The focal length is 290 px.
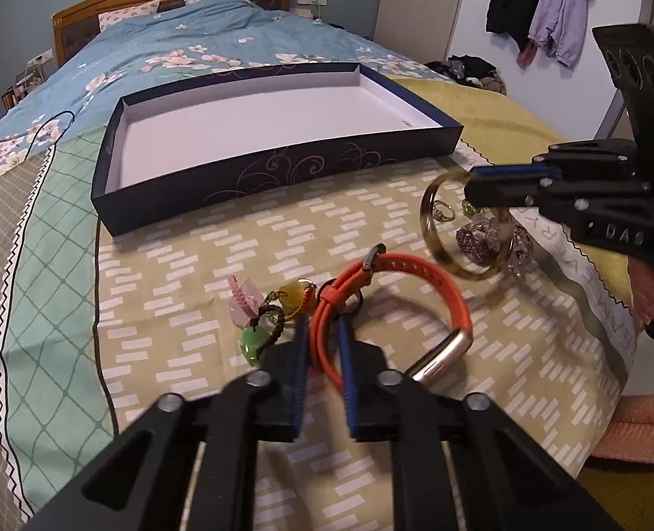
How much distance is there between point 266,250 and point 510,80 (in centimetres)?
188.1

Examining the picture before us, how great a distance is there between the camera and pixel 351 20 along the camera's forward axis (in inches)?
73.55

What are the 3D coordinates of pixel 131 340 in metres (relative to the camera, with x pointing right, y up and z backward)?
(-0.093, -0.037, -0.113)

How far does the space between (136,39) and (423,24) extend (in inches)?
76.61

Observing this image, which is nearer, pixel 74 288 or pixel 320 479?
pixel 320 479

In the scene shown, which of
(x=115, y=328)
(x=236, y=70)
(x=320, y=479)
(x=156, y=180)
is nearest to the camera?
(x=320, y=479)

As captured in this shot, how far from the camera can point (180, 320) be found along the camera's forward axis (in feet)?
0.41

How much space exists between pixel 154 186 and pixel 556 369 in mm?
260

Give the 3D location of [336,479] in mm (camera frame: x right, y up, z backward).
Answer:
(4, -86, -93)

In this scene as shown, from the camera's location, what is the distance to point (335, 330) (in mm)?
129

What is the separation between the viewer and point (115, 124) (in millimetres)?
189

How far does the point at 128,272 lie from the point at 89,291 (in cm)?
2.8

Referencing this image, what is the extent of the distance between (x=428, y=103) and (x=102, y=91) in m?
0.65

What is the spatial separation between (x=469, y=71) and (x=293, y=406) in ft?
6.12

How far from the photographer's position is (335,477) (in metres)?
0.09

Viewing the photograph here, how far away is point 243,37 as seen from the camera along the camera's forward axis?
870mm

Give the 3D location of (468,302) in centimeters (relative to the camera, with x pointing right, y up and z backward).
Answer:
(8.0, -2.2, -15.1)

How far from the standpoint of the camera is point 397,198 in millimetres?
197

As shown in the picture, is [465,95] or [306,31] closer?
[465,95]

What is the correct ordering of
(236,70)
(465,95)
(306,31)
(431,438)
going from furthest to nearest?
(306,31) → (465,95) → (236,70) → (431,438)

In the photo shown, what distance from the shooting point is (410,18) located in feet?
5.23

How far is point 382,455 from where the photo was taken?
0.10 metres
